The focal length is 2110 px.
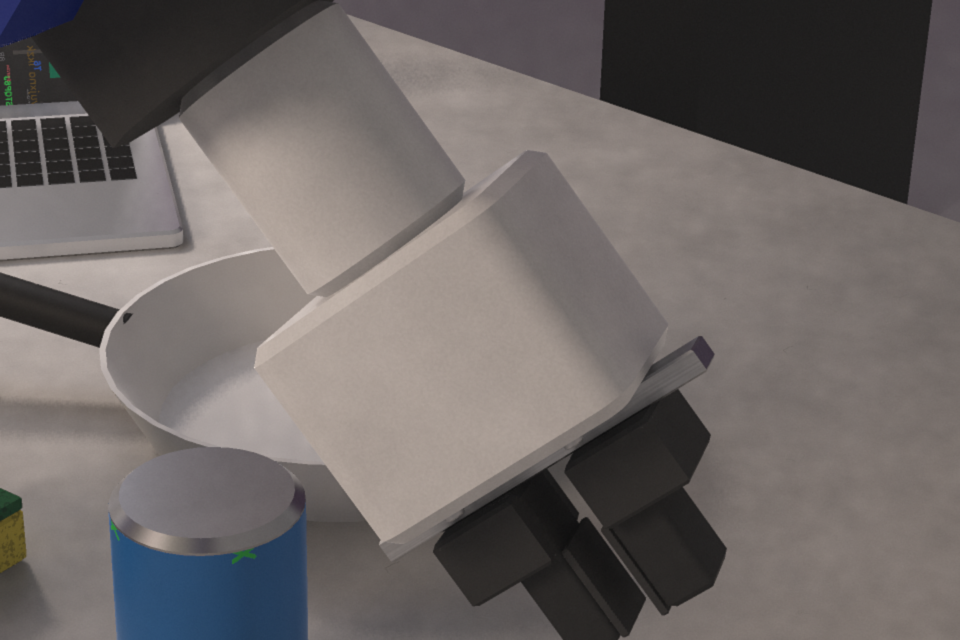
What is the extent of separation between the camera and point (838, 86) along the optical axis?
8.413 feet

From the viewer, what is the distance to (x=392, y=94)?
0.47 m

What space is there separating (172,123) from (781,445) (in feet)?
1.81

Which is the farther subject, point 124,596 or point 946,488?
point 946,488

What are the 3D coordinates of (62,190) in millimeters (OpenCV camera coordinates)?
(-256, -79, 1293)

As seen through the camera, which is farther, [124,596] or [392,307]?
[124,596]

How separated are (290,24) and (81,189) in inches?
33.98

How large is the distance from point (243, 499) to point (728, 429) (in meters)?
0.35

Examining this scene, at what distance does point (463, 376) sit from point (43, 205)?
0.86m

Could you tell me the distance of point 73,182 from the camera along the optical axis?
1.30 metres

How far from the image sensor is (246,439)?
3.423 feet

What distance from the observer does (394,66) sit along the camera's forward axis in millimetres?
1540

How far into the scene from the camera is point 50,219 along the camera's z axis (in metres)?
1.25

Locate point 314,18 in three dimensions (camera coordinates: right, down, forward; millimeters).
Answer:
(-36, -65, 459)

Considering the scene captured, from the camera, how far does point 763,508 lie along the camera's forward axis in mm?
1004

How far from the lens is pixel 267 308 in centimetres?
114.2

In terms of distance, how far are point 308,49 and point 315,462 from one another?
0.51 metres

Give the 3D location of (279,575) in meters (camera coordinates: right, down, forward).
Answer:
(-0.075, 0.095, 0.786)

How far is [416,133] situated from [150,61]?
0.06 metres

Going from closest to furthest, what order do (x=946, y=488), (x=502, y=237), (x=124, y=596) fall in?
(x=502, y=237) < (x=124, y=596) < (x=946, y=488)

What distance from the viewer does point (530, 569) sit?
48.1 centimetres

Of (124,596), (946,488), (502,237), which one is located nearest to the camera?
(502,237)

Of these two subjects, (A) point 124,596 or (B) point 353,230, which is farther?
(A) point 124,596
